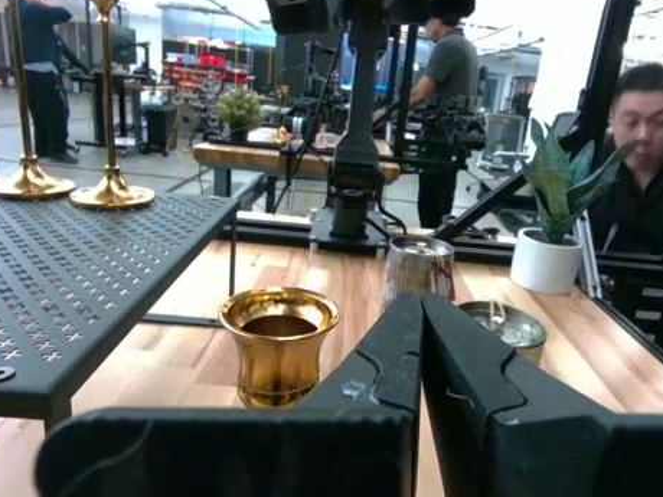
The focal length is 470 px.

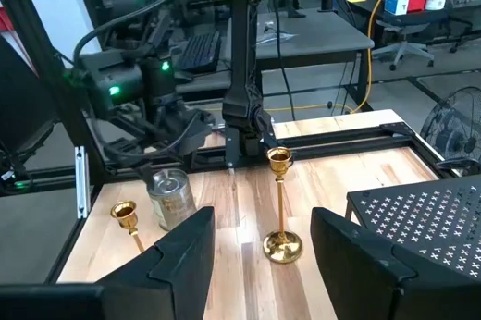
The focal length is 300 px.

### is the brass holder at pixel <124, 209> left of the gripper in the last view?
Yes.

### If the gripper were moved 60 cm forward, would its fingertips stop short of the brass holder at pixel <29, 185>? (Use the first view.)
No.

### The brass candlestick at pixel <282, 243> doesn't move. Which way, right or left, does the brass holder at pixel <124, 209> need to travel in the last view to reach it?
Right.

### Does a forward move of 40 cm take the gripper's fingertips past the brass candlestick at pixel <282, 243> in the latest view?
Yes.

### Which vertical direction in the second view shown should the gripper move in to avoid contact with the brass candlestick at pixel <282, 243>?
Up.

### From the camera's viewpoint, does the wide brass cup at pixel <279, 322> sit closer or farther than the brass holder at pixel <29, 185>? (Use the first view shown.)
Closer.

